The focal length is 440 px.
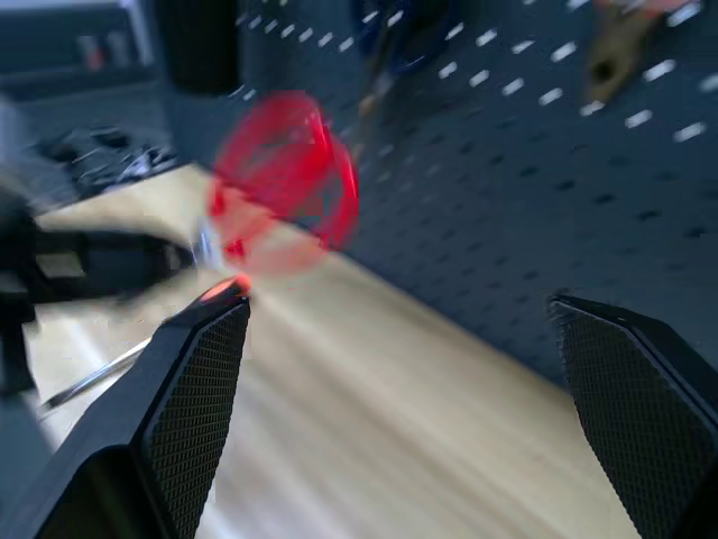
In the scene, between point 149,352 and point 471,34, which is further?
point 471,34

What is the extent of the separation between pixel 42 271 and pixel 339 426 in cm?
21.0

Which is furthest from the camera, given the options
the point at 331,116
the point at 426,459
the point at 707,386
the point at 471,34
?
the point at 331,116

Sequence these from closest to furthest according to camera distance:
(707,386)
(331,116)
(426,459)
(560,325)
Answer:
(707,386), (560,325), (426,459), (331,116)

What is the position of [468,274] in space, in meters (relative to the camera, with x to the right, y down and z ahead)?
(0.088, 0.004, 0.340)

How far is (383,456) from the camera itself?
0.982ft

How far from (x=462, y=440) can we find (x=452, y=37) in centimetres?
26.2

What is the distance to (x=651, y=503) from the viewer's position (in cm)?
7.0

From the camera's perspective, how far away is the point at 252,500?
0.273m

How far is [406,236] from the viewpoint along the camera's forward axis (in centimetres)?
36.8

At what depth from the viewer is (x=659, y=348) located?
7.2 centimetres

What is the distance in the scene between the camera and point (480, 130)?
27.2 cm

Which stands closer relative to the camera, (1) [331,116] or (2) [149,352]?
(2) [149,352]

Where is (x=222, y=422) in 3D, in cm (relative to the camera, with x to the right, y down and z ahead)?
(-2.5, 3.0, 8.5)

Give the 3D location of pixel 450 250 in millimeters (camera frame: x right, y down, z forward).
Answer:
(75, -14, 341)

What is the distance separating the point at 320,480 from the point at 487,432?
12.3cm

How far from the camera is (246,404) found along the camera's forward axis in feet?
1.064

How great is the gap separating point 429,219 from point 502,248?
0.061 meters

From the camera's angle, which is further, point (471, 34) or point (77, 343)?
point (77, 343)

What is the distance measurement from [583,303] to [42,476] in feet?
0.326

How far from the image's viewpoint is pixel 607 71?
0.212m

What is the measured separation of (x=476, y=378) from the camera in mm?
347

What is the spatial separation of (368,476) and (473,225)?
0.185 metres
